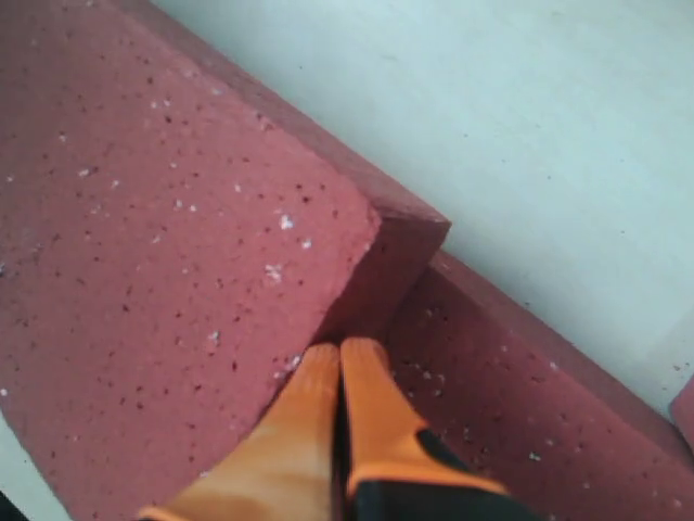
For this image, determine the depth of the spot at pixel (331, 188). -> around 11.1 cm
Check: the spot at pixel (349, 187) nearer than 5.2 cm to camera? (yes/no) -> no
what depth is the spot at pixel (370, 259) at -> around 11.3 cm
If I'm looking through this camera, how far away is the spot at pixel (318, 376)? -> around 9.6 cm
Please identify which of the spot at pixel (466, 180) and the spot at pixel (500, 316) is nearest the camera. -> the spot at pixel (500, 316)
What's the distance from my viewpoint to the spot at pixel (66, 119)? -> around 13.5 cm
